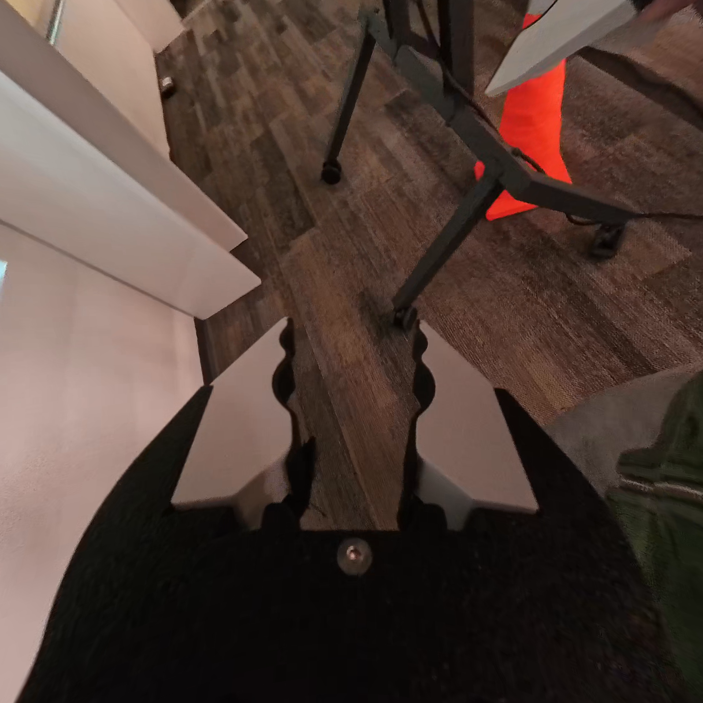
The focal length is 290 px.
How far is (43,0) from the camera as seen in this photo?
1.85 metres

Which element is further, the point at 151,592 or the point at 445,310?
the point at 445,310

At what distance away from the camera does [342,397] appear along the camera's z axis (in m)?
1.17

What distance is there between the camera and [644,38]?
0.15 m

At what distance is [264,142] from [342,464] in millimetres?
2045

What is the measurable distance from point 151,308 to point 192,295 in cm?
18.5

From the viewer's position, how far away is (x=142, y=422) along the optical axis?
1.03 meters

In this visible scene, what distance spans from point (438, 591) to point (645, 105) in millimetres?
1769

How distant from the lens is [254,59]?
2357mm

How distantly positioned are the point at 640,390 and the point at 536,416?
0.65 metres

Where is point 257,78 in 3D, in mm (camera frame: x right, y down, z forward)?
(-710, -2070, 2237)

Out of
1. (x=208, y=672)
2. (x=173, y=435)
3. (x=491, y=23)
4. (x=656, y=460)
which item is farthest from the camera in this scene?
(x=491, y=23)

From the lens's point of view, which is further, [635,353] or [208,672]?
[635,353]

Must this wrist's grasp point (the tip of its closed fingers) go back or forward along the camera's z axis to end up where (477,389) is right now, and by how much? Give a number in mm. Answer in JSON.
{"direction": "back", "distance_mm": 61}

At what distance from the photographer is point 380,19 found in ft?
3.35

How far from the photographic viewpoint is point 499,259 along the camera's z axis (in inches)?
43.78

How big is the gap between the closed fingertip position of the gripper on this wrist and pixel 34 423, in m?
1.06

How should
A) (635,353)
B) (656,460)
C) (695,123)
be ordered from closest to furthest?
(656,460) → (635,353) → (695,123)

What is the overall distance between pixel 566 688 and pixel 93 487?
113.2 centimetres

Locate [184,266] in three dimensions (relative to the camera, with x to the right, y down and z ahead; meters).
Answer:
(-0.730, -0.370, 1.288)

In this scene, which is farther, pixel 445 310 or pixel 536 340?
pixel 445 310

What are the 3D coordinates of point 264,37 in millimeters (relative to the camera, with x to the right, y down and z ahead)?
(-710, -2562, 2409)

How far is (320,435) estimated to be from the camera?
45.27 inches

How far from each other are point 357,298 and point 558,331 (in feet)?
2.44

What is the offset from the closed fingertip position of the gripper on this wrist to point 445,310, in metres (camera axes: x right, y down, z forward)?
(0.359, -0.141, 0.973)

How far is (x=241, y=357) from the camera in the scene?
0.10 metres

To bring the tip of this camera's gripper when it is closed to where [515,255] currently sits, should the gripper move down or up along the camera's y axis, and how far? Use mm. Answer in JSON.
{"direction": "up", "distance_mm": 341}
